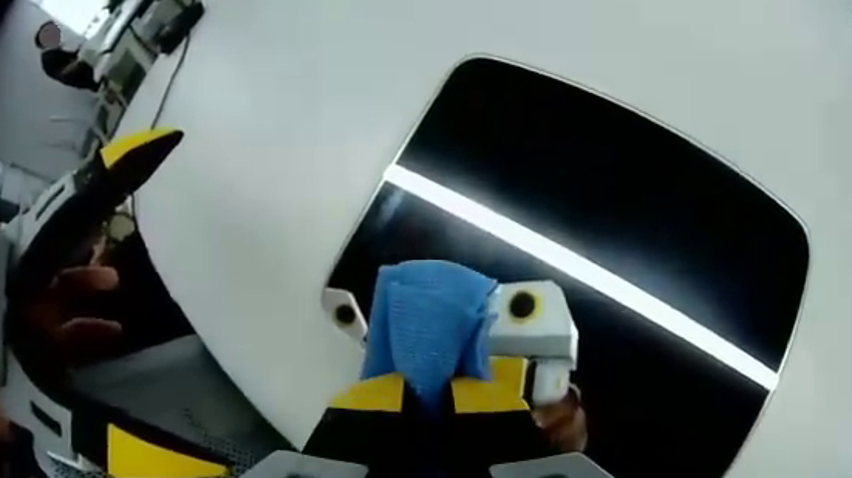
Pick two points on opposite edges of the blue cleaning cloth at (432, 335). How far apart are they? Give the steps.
Actual size: about 4.1 cm
Endpoints: (370, 326), (485, 344)
Size in pixels = sqrt((485 - 370)^2 + (344 - 326)^2) = 116 px
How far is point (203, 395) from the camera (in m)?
0.159
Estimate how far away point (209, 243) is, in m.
0.202
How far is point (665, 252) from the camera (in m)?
0.109
